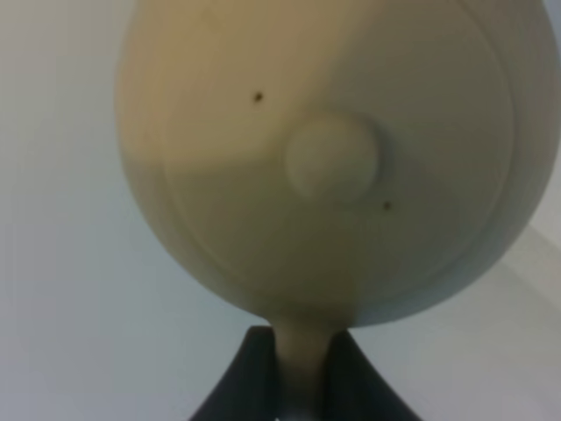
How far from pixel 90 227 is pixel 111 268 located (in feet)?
0.07

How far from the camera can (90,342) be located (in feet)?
0.82

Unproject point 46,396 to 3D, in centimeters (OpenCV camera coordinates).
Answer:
(-11.0, 8.9, 25.4)

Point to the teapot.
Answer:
[333, 158]

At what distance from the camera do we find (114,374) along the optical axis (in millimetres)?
252

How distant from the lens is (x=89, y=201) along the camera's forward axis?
0.787 feet

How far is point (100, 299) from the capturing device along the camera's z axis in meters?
0.25

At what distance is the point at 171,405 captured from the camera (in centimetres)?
25.5

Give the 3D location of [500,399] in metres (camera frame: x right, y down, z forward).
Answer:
(0.106, 0.092, 0.259)

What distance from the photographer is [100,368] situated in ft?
0.83

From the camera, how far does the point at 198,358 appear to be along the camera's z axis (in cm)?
25.0

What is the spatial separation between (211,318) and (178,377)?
3.3 centimetres

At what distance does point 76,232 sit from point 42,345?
57 mm

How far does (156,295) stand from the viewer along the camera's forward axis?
0.806 feet

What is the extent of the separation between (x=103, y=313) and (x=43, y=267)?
0.03 m
